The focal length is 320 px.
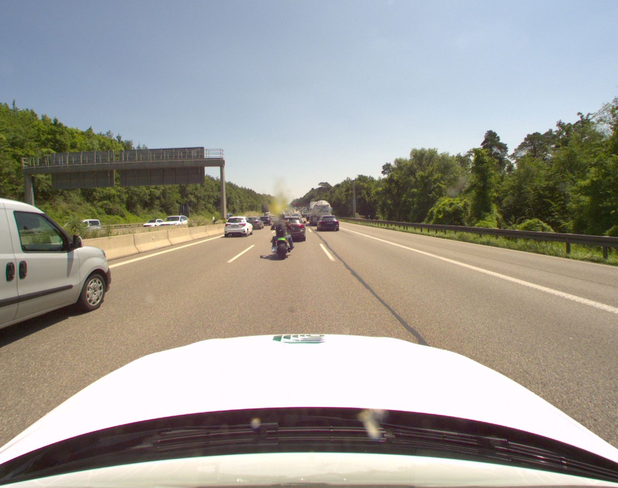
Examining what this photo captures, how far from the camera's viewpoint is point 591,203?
2369cm

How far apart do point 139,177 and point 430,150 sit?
1761 inches

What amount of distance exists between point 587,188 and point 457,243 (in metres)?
15.0

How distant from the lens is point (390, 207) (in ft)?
215

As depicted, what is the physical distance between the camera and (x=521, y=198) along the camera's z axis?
4152 centimetres

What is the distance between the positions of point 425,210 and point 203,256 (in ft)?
137

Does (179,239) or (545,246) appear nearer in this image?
(545,246)

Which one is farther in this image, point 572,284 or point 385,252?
point 385,252

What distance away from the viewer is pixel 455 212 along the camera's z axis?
37.0 meters

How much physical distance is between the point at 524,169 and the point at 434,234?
25574 millimetres

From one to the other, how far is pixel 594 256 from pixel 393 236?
11.3 m

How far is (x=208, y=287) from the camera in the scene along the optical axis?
681cm

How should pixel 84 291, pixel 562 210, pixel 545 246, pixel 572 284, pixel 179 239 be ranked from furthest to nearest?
pixel 562 210 > pixel 179 239 > pixel 545 246 > pixel 572 284 > pixel 84 291

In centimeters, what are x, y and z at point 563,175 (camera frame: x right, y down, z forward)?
(2720, -736, 3495)

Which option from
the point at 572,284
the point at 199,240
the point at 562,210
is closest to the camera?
the point at 572,284

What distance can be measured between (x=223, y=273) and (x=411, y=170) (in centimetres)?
5153

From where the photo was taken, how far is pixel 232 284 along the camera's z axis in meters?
6.99

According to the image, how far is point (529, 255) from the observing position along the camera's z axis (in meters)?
11.6

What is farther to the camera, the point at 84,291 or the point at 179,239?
the point at 179,239

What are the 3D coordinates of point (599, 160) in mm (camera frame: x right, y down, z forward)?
(19638, -5678, 22189)

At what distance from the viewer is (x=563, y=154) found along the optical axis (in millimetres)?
34719

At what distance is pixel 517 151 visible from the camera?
6542 centimetres

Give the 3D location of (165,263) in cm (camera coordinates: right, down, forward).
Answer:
(-480, 61, 1048)
